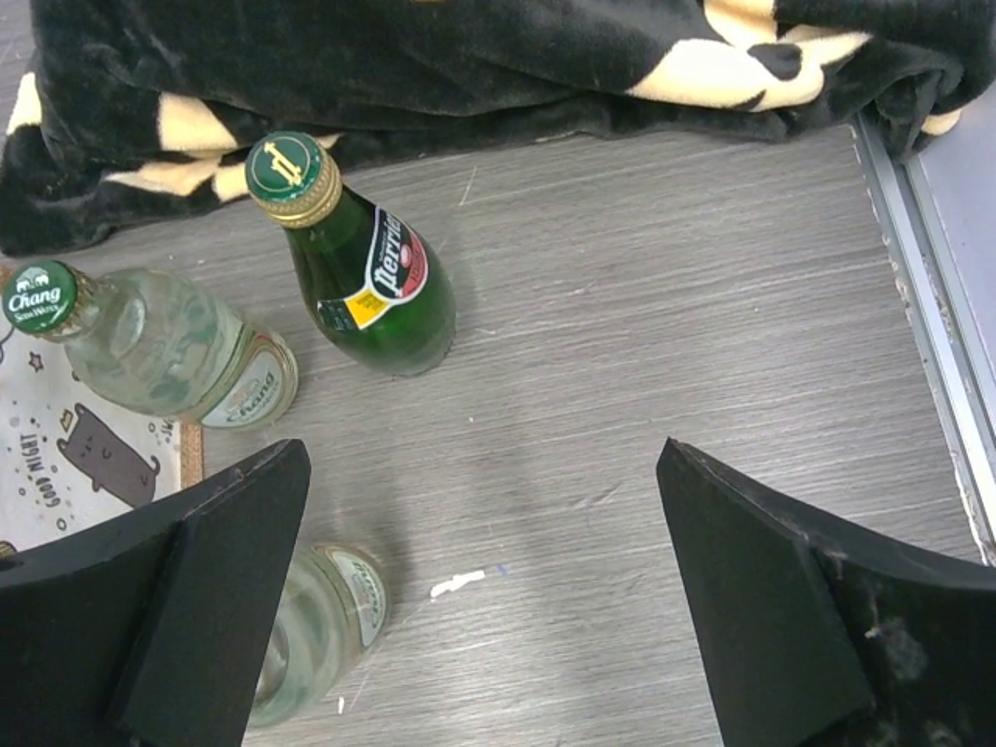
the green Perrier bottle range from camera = 23.6 centimeters.
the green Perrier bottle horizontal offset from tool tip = Left: 4.5 centimeters.
